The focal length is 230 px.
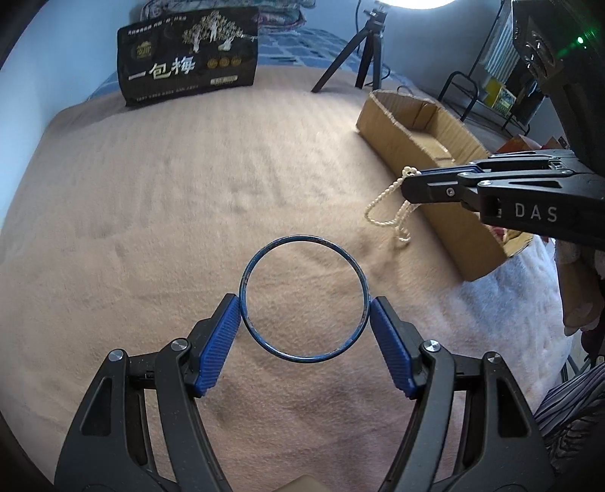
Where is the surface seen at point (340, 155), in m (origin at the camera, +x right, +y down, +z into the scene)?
(0.044, -0.101, 0.265)

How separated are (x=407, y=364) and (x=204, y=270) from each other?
15.1cm

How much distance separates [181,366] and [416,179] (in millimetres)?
157

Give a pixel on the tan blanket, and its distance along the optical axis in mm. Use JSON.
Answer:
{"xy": [170, 197], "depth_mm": 194}

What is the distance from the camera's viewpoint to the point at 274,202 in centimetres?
21.0

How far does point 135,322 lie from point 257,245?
118 mm

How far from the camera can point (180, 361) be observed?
2.58 inches

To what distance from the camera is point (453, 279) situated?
7.88 inches

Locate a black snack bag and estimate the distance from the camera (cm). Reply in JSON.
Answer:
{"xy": [189, 53], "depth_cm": 24.6}

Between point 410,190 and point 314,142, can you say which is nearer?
point 410,190

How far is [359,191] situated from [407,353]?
19.1 centimetres

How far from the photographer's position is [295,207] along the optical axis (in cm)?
21.1

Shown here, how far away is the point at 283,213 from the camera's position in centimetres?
20.6

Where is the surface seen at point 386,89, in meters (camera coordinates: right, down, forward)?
(0.194, -0.350, 0.441)

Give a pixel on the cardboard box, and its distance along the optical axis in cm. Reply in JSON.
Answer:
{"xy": [412, 151], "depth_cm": 21.3}

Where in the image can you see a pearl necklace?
(390, 206)

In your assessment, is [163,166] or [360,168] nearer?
[163,166]

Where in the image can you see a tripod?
[377, 23]

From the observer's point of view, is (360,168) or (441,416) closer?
(441,416)

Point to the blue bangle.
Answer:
(304, 299)

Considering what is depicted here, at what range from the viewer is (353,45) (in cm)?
29.0

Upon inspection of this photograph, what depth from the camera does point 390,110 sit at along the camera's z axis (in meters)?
0.294

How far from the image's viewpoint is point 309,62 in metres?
0.501
